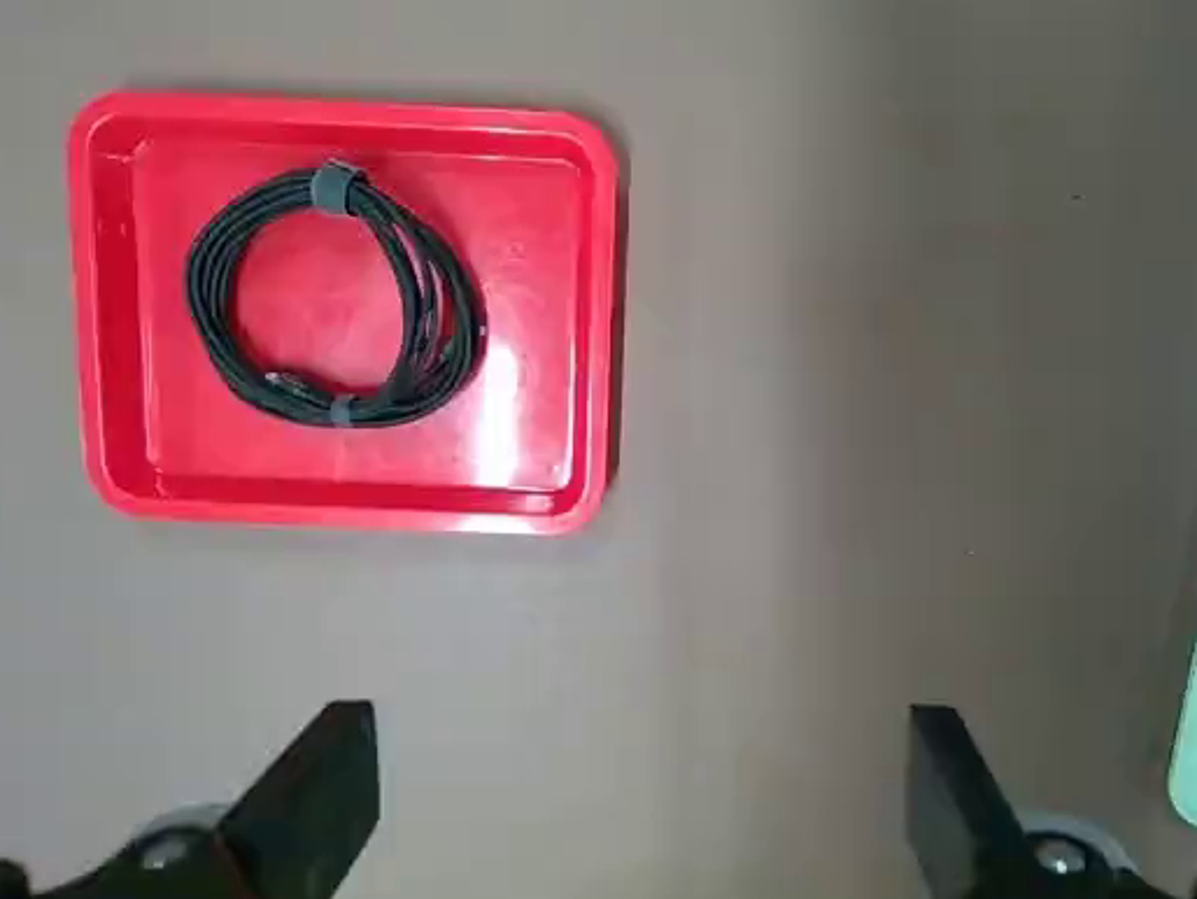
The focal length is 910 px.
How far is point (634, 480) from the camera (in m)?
0.609
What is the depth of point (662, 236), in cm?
58.4
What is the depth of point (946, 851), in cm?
11.5
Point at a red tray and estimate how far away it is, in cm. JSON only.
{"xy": [515, 182], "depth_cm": 57.7}
